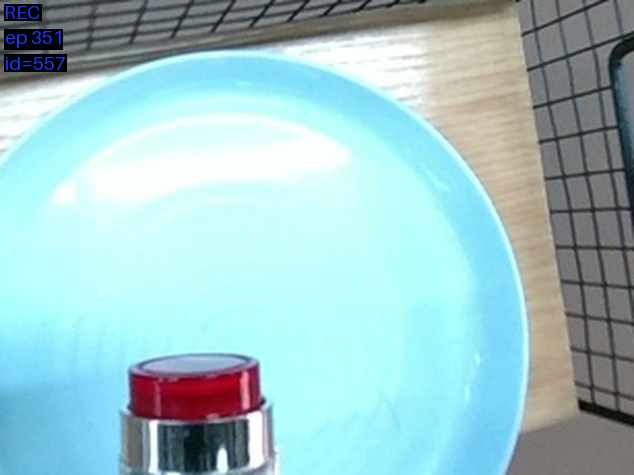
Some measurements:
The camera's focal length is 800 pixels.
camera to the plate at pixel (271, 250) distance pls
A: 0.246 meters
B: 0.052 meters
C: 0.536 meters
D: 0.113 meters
A
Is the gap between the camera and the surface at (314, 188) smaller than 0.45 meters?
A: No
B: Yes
B
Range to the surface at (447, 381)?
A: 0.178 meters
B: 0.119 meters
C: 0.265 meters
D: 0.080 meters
C
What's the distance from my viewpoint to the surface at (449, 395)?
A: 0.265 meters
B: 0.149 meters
A
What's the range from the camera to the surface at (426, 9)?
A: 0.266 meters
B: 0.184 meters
A
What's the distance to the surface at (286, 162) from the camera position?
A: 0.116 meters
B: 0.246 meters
B
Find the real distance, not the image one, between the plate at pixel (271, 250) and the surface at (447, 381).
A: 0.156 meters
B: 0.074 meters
B
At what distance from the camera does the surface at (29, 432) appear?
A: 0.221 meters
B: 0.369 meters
A
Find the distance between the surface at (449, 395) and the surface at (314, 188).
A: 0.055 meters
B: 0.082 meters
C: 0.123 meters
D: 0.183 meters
B
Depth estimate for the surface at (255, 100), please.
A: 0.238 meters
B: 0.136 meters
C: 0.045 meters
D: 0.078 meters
A
